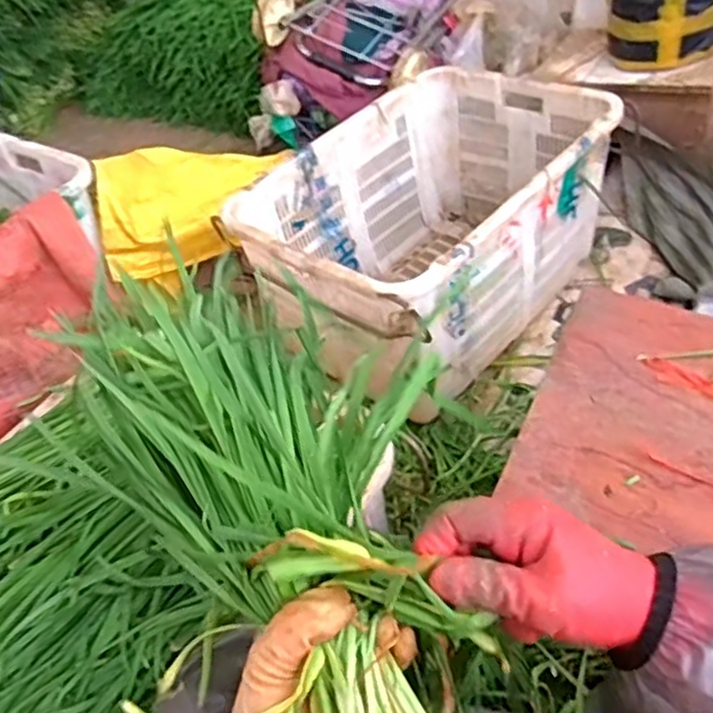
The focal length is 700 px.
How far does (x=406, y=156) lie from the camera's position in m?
1.647

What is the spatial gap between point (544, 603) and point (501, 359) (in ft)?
3.593

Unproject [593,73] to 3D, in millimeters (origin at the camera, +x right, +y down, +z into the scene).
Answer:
(560, -669, 1649)

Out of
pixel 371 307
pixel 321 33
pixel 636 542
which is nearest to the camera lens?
pixel 636 542

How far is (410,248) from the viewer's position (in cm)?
176.5

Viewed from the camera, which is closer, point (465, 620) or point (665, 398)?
point (465, 620)

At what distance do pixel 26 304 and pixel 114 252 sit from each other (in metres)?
0.237

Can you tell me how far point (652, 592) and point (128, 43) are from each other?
2.356m

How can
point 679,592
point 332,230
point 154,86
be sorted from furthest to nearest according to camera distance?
1. point 154,86
2. point 332,230
3. point 679,592

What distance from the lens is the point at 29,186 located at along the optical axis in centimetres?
158.6

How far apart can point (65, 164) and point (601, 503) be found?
1.237 m

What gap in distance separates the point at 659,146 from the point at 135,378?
147.8cm

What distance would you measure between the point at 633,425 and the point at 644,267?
0.813m

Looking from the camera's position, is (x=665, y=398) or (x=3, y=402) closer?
(x=665, y=398)

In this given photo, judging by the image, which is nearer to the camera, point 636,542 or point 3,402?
point 636,542

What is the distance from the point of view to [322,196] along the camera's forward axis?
4.819ft

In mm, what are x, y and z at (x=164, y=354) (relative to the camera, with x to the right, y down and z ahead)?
(-124, -1, 452)

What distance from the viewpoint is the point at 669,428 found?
774 mm

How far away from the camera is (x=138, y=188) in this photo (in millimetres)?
1545

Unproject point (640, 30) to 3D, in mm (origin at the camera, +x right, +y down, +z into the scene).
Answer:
(639, -733, 1570)

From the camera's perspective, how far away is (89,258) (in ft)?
4.455

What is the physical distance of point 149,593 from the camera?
0.665 m

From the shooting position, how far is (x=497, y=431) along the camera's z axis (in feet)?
4.085
